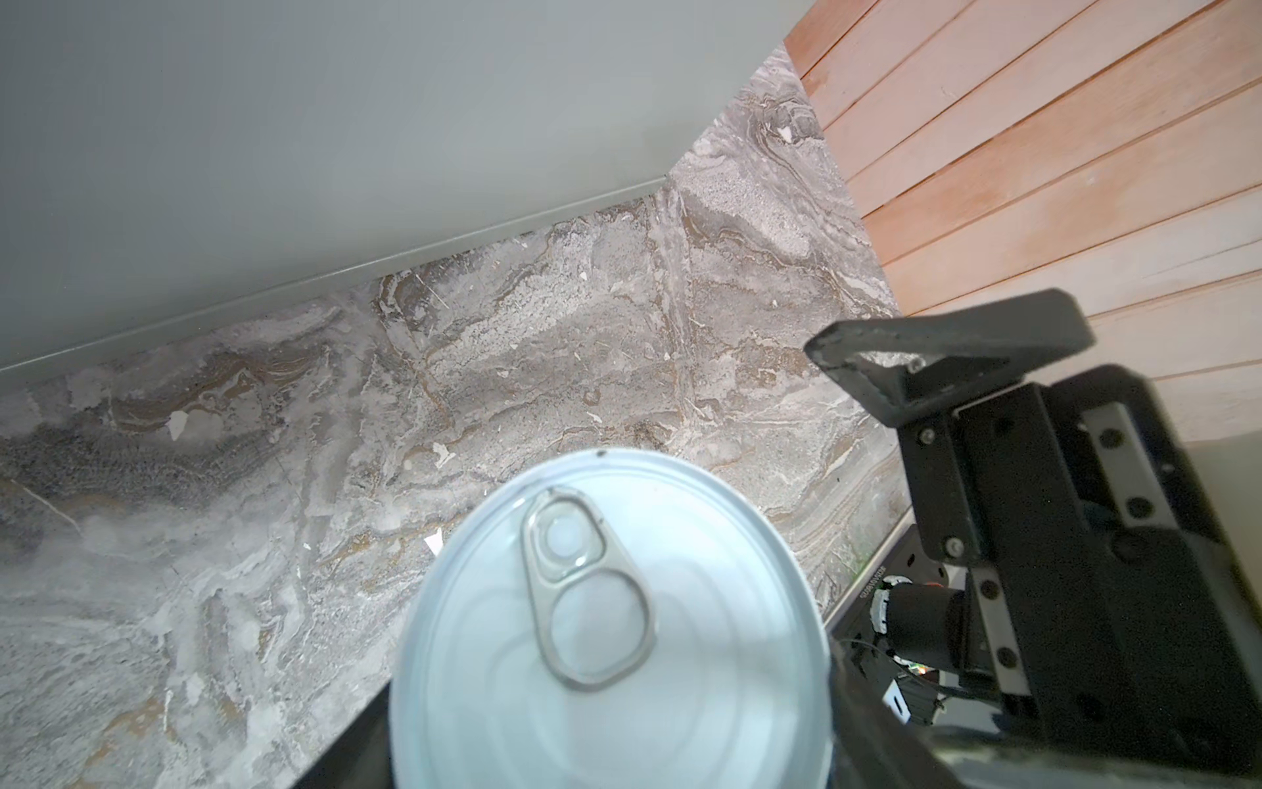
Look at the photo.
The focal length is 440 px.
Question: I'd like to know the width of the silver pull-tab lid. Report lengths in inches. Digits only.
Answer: 0.8

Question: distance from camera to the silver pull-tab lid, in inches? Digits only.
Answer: 3.2

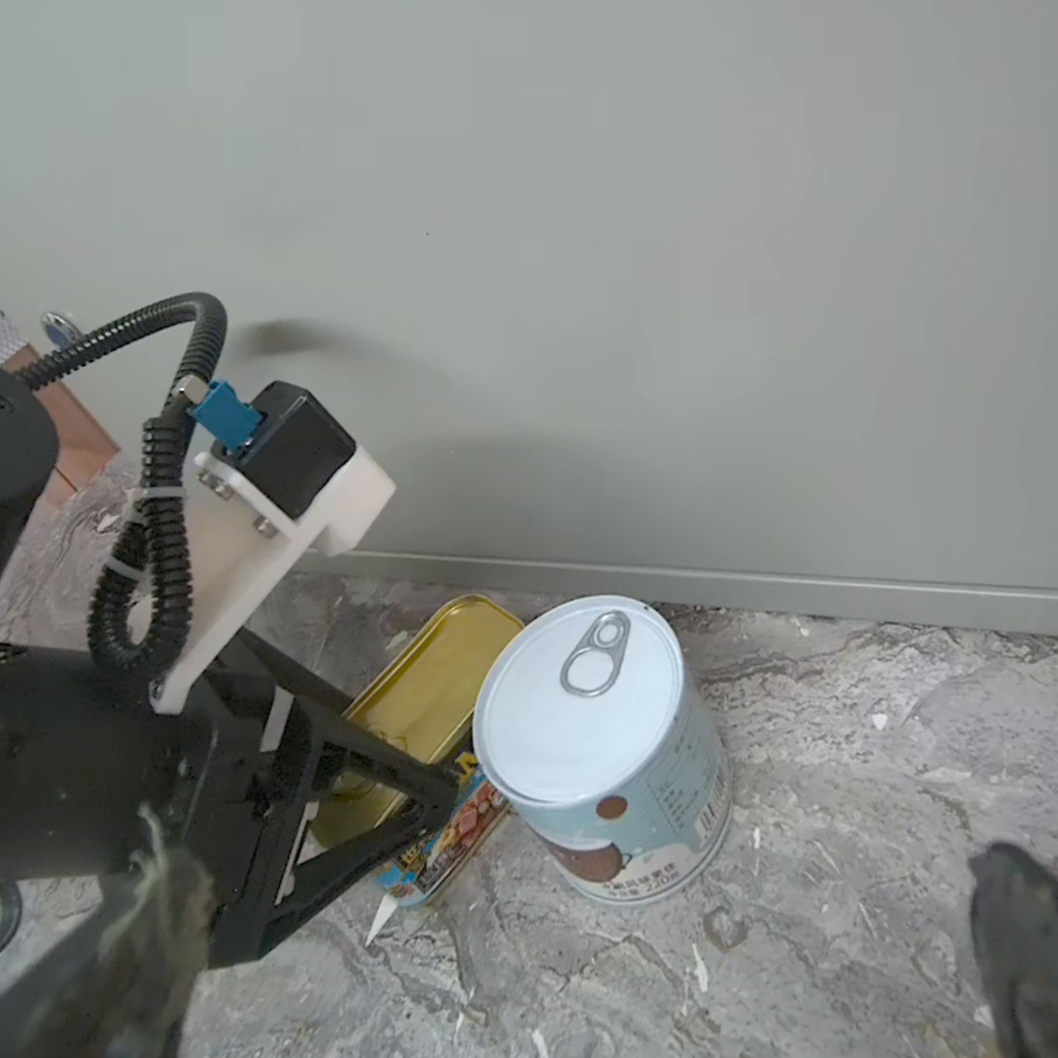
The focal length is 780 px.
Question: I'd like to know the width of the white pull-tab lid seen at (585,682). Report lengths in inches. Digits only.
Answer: 2.9

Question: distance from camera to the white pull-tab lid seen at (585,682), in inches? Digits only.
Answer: 10.4

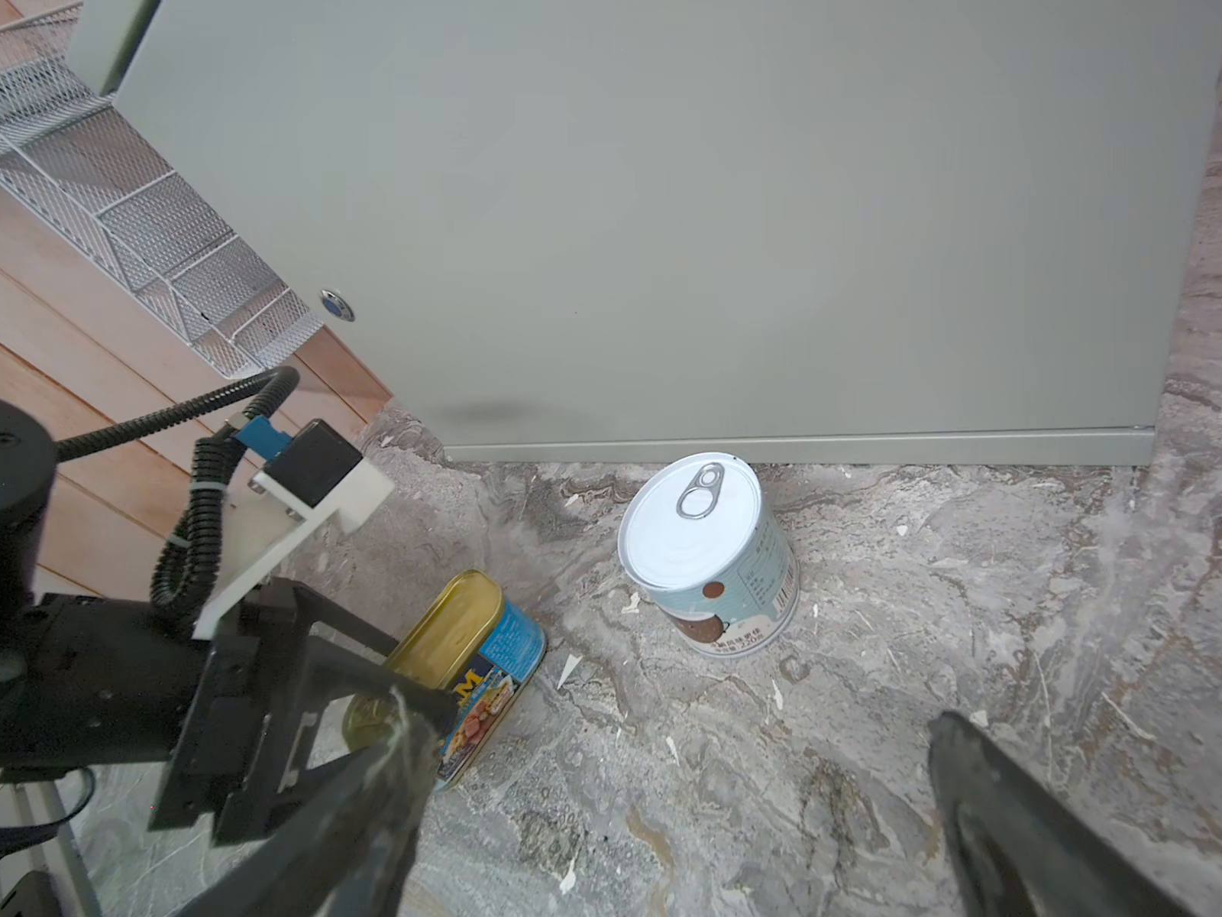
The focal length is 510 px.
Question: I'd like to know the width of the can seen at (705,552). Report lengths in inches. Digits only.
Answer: 2.6

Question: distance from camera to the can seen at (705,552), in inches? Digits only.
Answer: 9.0

